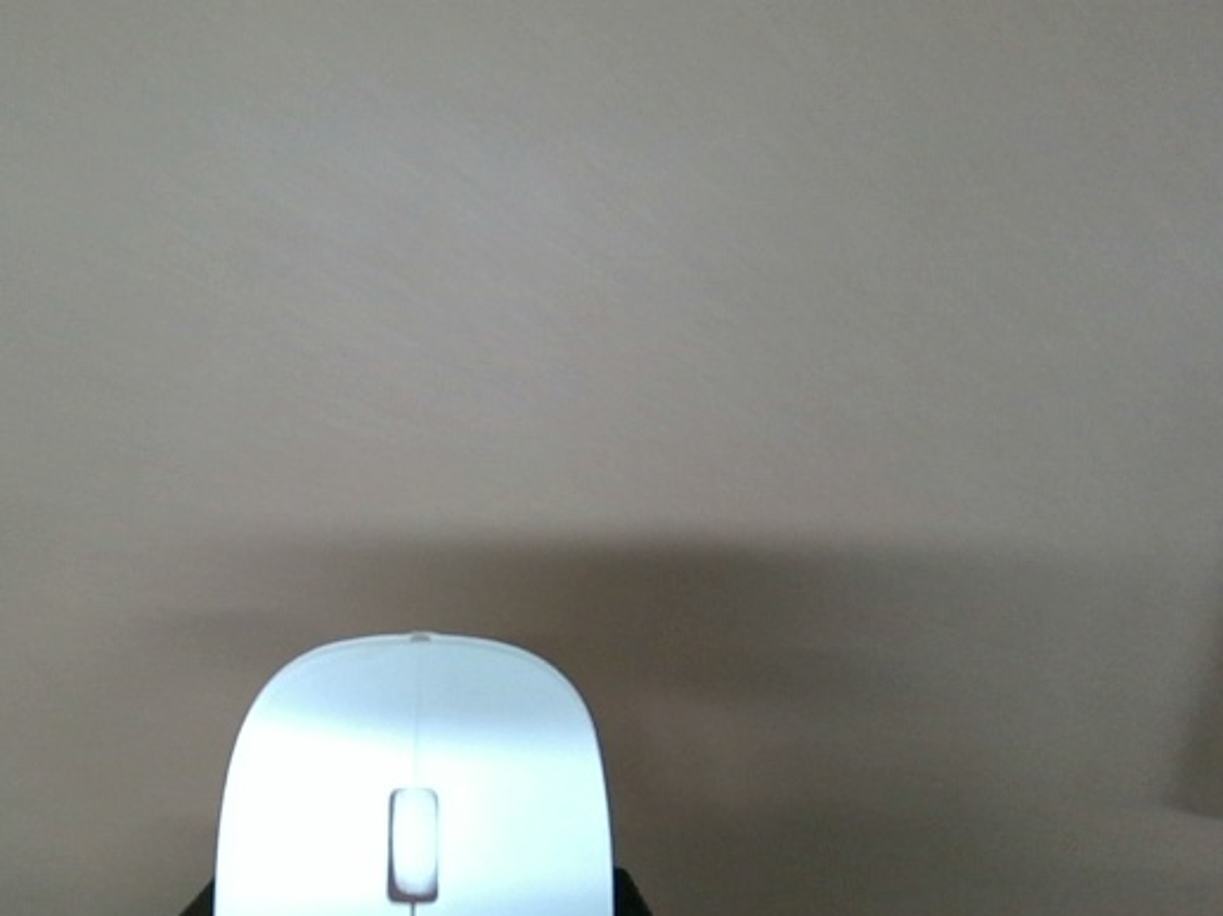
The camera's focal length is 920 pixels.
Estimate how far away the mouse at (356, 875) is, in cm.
12.6
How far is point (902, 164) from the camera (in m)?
0.171
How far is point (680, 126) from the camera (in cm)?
17.3
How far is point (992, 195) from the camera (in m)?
0.171
